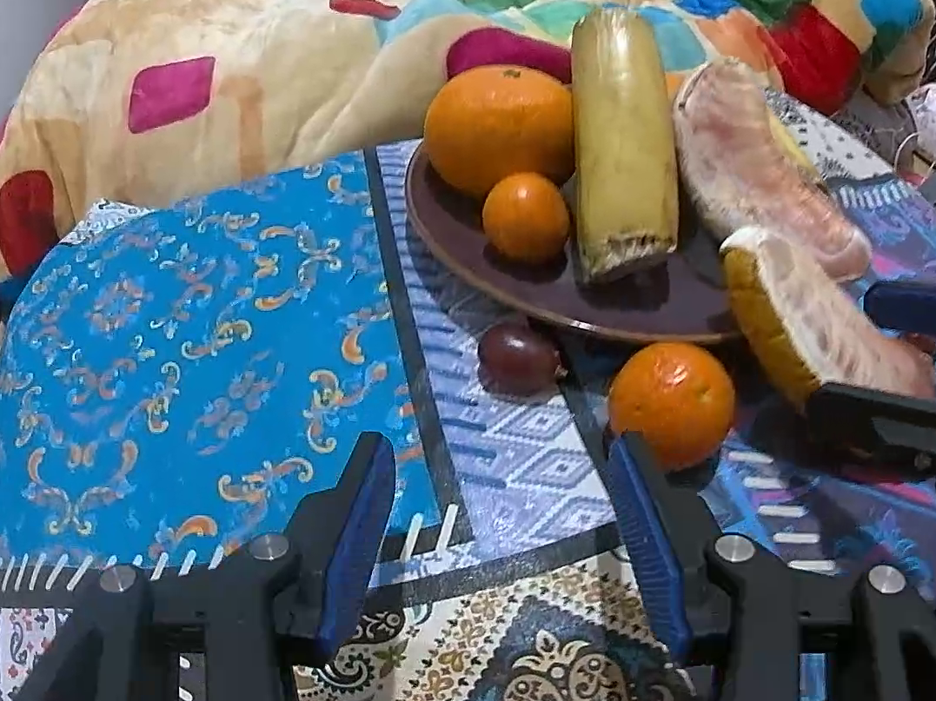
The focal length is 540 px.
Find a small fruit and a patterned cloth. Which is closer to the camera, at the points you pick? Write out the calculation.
Small fruit: pixel (524, 210), depth ≈ 18.1 cm
Patterned cloth: pixel (209, 73), depth ≈ 40.3 cm
Compare the depths: 18.1 < 40.3
Answer: small fruit
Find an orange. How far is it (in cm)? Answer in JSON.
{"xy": [673, 394], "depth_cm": 13.4}
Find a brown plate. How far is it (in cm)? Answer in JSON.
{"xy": [678, 300], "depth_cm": 18.6}
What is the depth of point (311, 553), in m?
0.07
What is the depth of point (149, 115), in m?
0.39
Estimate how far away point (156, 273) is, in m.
0.20
